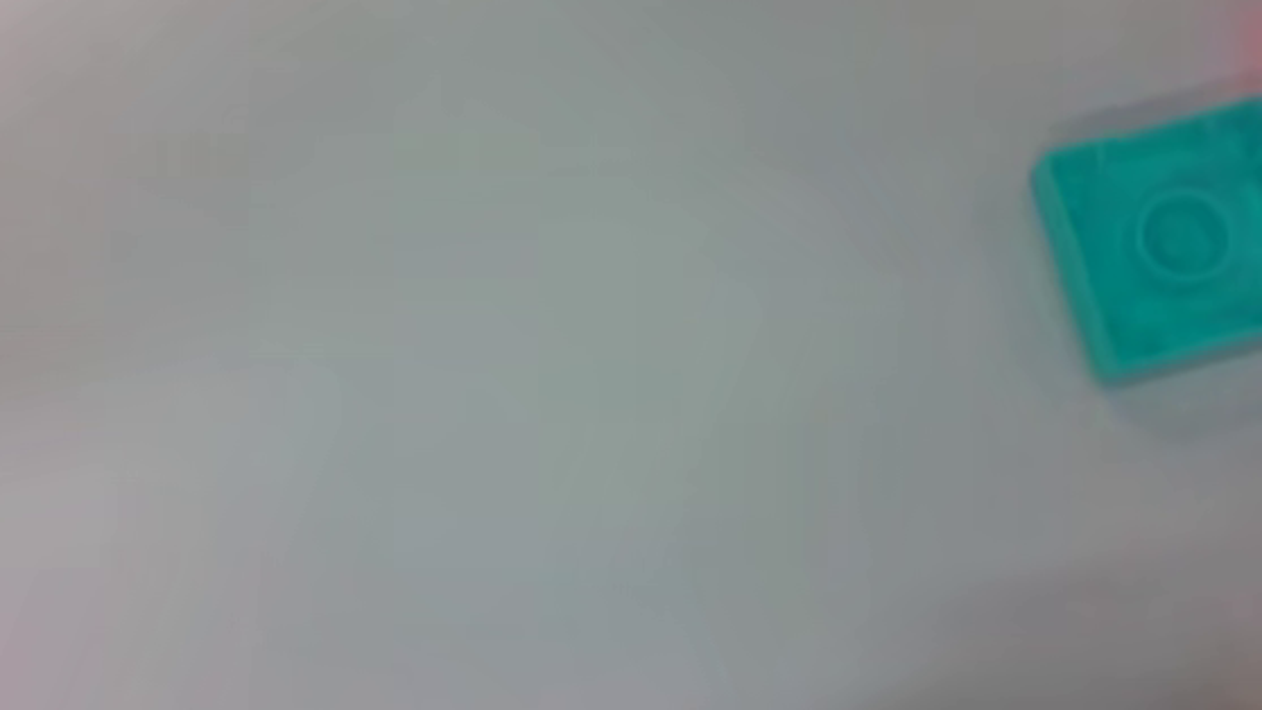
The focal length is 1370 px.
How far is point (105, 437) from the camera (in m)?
0.21
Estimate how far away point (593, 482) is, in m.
0.20
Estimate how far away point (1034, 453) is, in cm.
19.8
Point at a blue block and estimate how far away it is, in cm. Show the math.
Position in the image: (1154, 211)
Opposite edges: (1144, 131), (1201, 357)
Apparent span = √((1201 - 1144)² + (357 - 131)²) = 233 px
Real span ≈ 3.3 cm
Depth = focal length · real span / apparent span = 1370 · 3.3 / 233 = 19.4 cm
